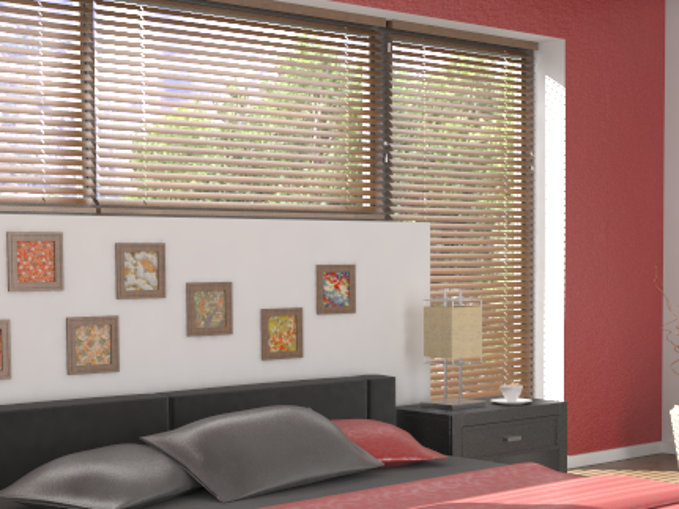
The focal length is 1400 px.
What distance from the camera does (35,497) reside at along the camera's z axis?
4119 millimetres

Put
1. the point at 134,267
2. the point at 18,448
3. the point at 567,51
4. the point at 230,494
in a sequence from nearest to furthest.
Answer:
the point at 230,494 → the point at 18,448 → the point at 134,267 → the point at 567,51

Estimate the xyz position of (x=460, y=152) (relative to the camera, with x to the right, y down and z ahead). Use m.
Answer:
(0.57, -0.48, 6.57)

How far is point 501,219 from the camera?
6.75 meters

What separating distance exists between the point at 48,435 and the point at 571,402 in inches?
118

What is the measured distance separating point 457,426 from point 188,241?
129 cm

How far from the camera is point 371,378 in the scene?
5.60 meters

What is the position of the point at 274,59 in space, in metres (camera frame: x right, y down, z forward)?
(-0.26, -0.80, 5.90)

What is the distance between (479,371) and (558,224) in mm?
825

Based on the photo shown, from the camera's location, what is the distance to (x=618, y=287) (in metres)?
7.05

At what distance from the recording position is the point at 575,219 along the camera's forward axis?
683 centimetres

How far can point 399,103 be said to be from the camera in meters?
6.40

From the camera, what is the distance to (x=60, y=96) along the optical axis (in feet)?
17.2

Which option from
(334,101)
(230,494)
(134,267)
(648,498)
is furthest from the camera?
(334,101)

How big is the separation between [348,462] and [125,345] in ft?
3.19

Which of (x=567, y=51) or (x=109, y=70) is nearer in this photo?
(x=109, y=70)

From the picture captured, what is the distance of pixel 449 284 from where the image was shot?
21.5 ft

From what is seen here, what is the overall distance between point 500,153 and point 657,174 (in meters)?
1.03

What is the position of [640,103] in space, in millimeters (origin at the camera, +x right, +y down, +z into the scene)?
(1552, -782, 7155)

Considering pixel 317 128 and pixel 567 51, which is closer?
pixel 317 128

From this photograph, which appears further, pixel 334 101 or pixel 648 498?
pixel 334 101

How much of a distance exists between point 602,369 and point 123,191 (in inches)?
109

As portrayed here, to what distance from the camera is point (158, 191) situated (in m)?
5.53
